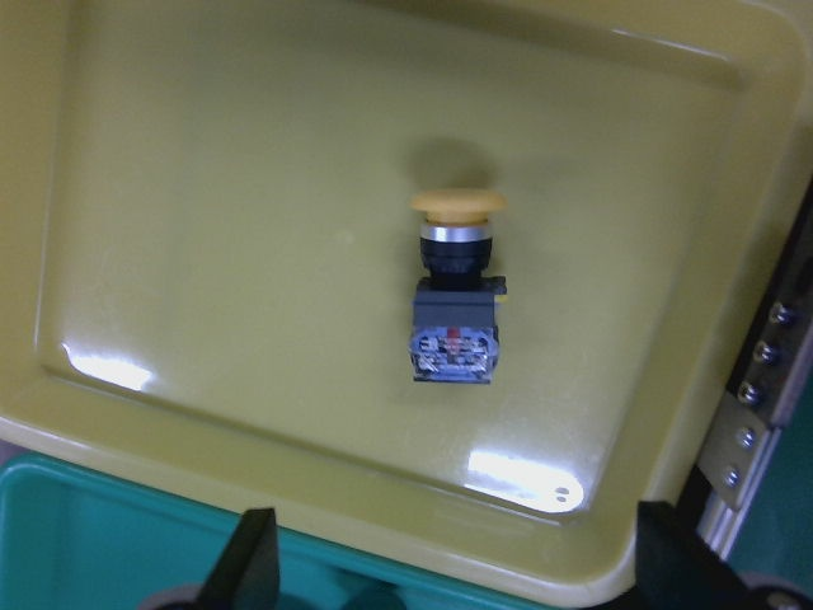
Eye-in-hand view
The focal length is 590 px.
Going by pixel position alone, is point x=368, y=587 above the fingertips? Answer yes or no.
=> No.
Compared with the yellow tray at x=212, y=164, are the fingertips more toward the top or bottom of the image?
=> Bottom.
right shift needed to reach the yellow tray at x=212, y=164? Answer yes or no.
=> No.
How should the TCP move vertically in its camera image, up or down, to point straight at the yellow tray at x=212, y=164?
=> up
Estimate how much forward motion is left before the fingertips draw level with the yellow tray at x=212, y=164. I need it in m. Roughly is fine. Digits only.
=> 0.12
